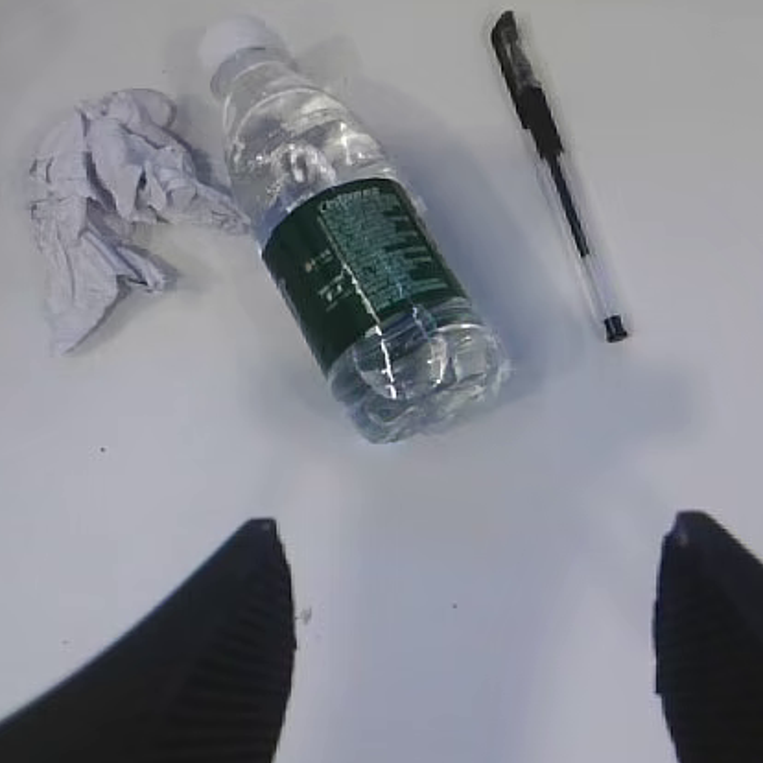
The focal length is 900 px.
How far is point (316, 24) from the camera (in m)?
0.404
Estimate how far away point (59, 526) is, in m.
0.361
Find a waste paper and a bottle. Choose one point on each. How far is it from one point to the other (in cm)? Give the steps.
Waste paper: pixel (105, 212), depth ≈ 36.7 cm
Bottle: pixel (352, 242), depth ≈ 31.4 cm
Difference across the image ≈ 10.8 cm
Depth difference = 36.7 - 31.4 = 5.3 cm
Straight-line distance = sqrt(difference across the image^2 + depth difference^2) = sqrt(10.8^2 + 5.3^2) = 12.0 cm
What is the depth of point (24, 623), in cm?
35.3
